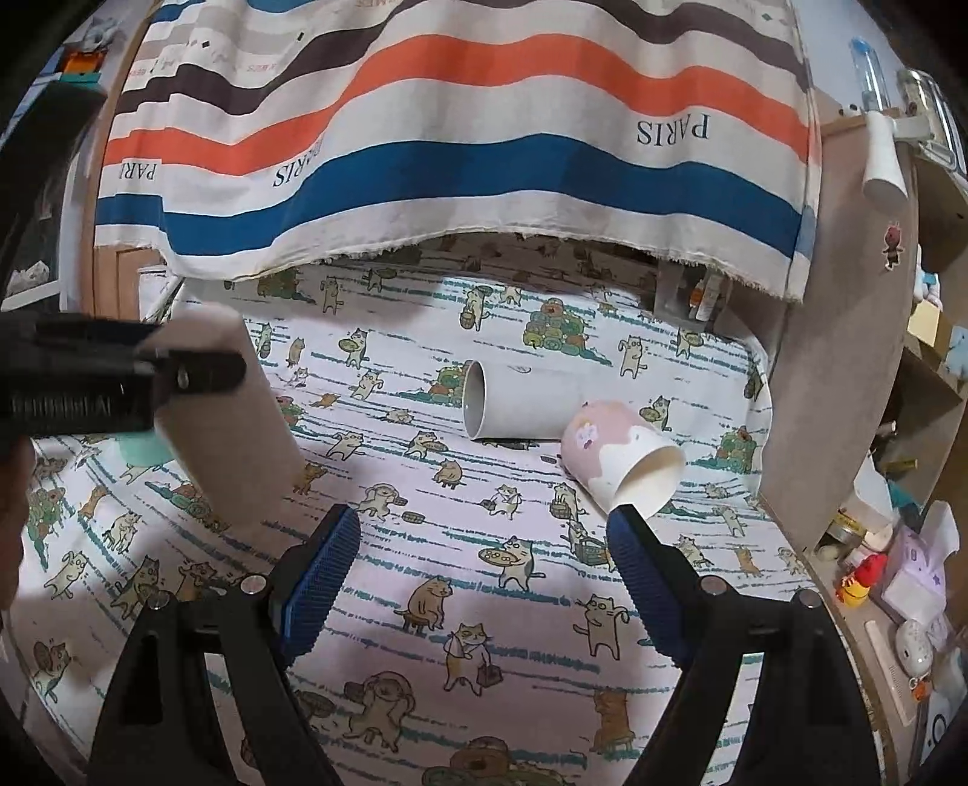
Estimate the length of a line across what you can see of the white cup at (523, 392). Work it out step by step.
Actual size ≈ 7.5 cm
Opposite edges: (523, 439), (524, 365)
Size in the image = sqrt((524 - 523)^2 + (439 - 365)^2) = 74 px
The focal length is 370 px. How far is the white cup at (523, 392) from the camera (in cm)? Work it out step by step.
Distance from the camera = focal length * actual size / size in the image = 370 * 7.5 / 74 = 37.5 cm
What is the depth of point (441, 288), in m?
0.43
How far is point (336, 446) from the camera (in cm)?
33.1
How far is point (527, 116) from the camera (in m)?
0.29
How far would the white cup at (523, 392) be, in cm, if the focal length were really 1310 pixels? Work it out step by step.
Distance from the camera = focal length * actual size / size in the image = 1310 * 7.5 / 74 = 132.8 cm
